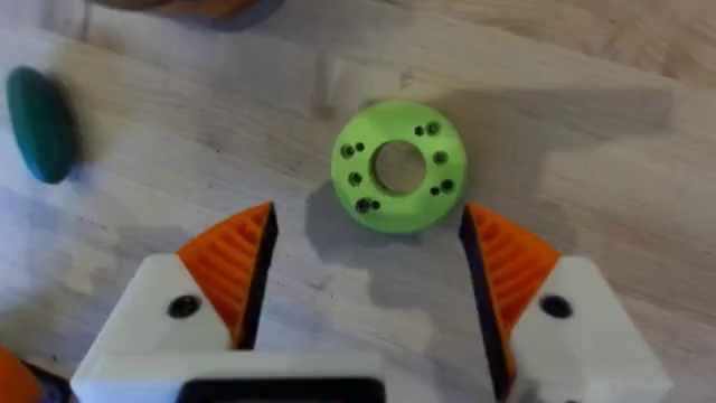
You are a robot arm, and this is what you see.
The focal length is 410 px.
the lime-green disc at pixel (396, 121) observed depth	0.264 m
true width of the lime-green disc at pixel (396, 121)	0.088 m
